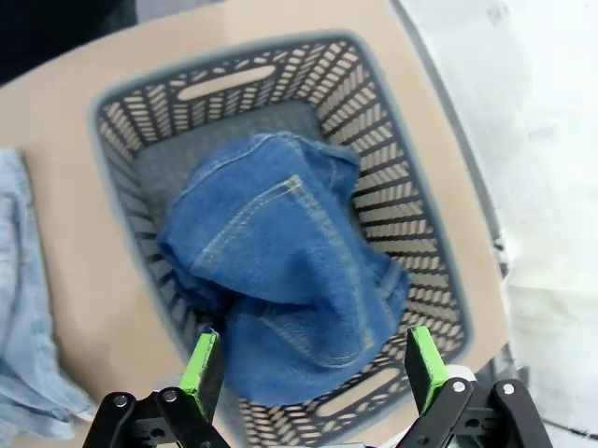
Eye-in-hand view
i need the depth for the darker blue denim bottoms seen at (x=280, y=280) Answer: ~0.205 m
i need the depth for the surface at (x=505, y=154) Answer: ~1.295 m
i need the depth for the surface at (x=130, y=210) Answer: ~0.212 m
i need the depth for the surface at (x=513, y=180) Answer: ~1.297 m
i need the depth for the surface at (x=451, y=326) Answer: ~0.283 m
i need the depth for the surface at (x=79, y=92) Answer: ~0.285 m
